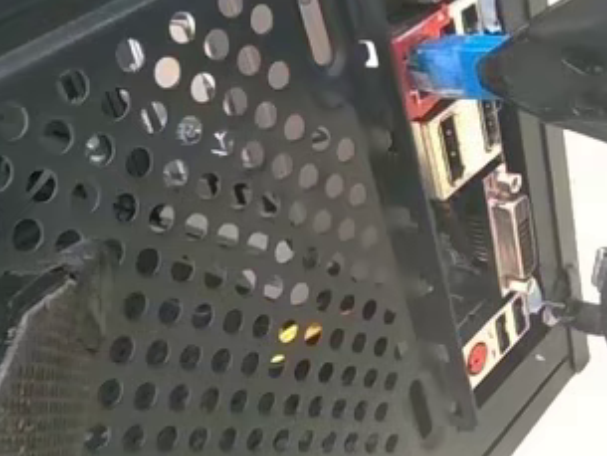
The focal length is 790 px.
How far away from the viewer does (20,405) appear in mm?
72

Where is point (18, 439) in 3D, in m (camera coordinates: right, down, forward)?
(-0.026, 0.019, 0.071)

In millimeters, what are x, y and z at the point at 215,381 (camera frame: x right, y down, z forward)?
(-16, 28, 146)

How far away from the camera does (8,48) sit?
0.106 meters

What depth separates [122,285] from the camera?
12.6cm

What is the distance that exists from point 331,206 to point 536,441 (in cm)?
13.9

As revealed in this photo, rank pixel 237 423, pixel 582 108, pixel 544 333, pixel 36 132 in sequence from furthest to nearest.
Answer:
pixel 544 333 > pixel 237 423 > pixel 582 108 > pixel 36 132

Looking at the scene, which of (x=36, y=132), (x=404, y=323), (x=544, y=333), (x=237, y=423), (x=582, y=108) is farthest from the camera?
(x=544, y=333)

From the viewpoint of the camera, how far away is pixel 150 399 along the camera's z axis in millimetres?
136

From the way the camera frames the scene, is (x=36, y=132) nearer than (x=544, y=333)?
Yes

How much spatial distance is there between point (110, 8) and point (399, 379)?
11.6 cm

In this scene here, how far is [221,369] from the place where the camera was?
0.147m

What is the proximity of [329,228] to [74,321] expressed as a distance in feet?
0.248

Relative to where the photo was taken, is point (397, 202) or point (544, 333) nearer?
point (397, 202)

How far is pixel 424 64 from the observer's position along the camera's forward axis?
16.7cm

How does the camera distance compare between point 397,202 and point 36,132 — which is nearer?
point 36,132

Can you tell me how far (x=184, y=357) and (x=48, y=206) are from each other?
0.040 metres

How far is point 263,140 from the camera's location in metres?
0.141

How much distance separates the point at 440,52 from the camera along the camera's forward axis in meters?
0.163

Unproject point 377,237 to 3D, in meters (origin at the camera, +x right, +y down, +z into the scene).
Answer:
(0.016, 0.002, 0.172)

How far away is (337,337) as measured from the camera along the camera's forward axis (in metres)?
0.172

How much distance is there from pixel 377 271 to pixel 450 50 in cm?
5.0

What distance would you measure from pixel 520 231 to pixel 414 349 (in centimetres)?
4.9
